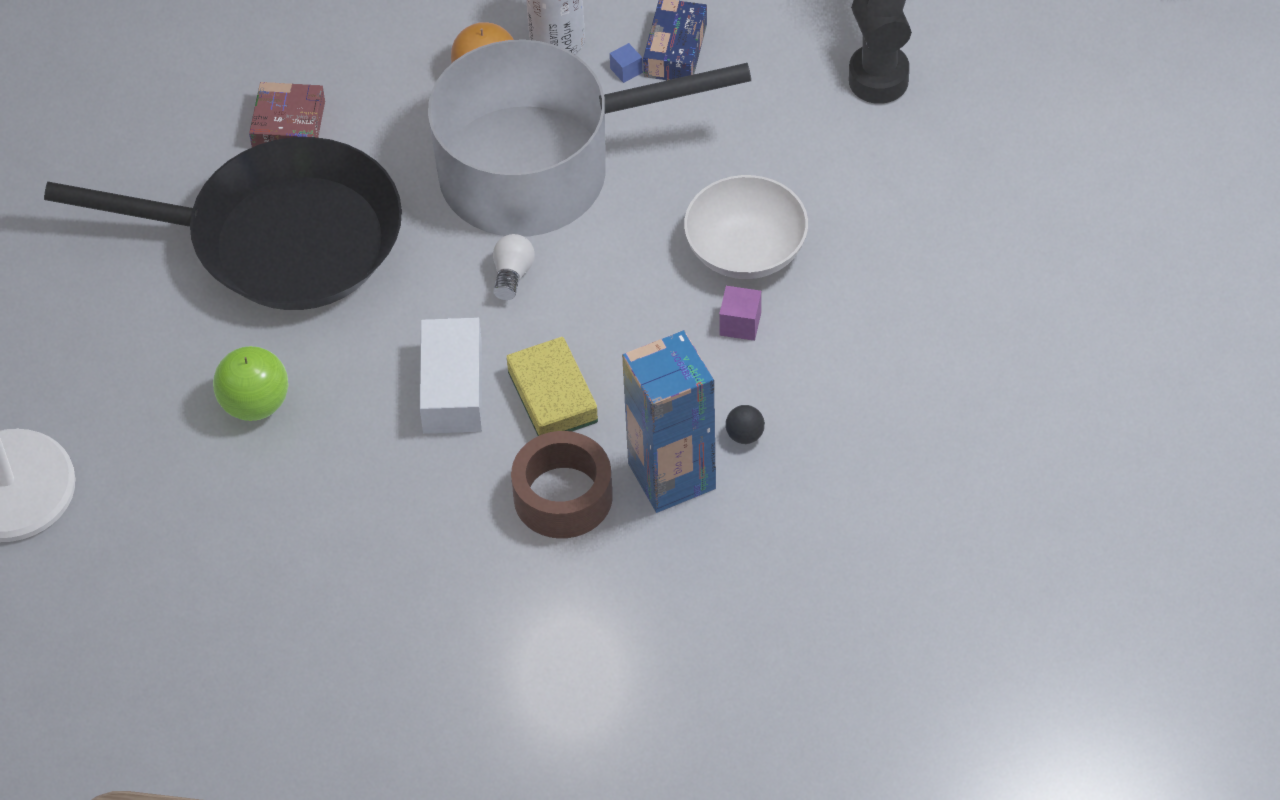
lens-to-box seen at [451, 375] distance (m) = 3.72
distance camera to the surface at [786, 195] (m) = 3.86
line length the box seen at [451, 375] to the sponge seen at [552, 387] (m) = 0.11
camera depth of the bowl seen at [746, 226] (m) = 3.88
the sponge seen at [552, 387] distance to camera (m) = 3.72
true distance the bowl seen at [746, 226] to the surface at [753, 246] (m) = 0.03
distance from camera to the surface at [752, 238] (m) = 3.87
